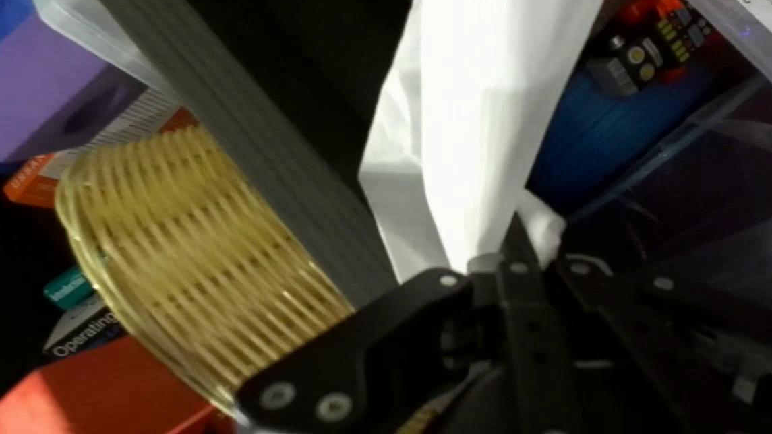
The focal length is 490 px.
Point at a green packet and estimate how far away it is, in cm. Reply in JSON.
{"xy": [67, 290], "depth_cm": 36.9}
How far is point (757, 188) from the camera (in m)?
0.246
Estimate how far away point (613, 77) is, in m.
0.291
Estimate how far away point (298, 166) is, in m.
0.173
